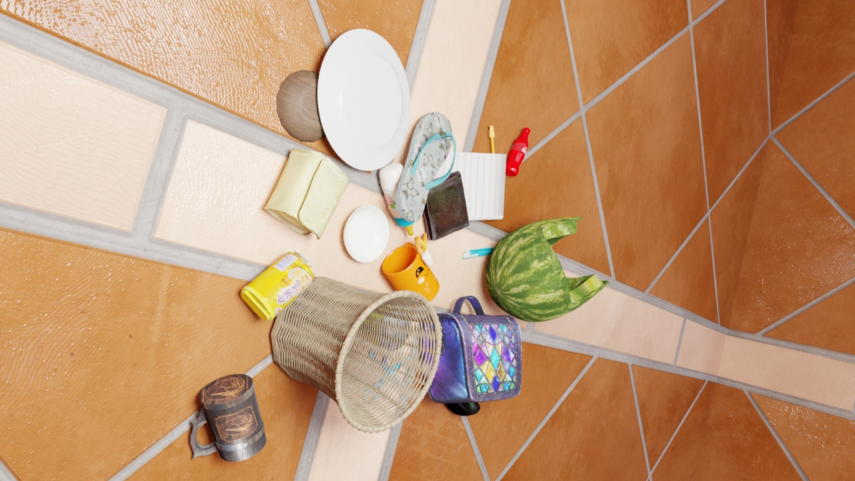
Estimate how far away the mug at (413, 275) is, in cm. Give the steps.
Endpoints: (396, 248), (431, 300)
Actual span: about 12.3 cm
Apparent span = sqrt((431 - 396)^2 + (300 - 248)^2) = 63 px
Focal length: about 610 px
Distance = focal length * actual span / apparent span = 610 * 12.3 / 63 = 119.1 cm
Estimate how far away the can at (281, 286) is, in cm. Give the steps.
Endpoints: (251, 309), (304, 260)
Actual span: about 11.7 cm
Apparent span = sqrt((304 - 251)^2 + (309 - 260)^2) = 72 px
Distance = focal length * actual span / apparent span = 610 * 11.7 / 72 = 99.1 cm
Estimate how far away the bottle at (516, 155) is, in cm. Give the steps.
Endpoints: (528, 127), (507, 176)
Actual span: about 12.1 cm
Apparent span = sqrt((528 - 507)^2 + (176 - 127)^2) = 53 px
Distance = focal length * actual span / apparent span = 610 * 12.1 / 53 = 139.3 cm
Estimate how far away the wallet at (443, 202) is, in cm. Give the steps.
Endpoints: (450, 174), (450, 234)
Actual span: about 12.1 cm
Apparent span = 234 - 174 = 60 px
Distance = focal length * actual span / apparent span = 610 * 12.1 / 60 = 123.0 cm
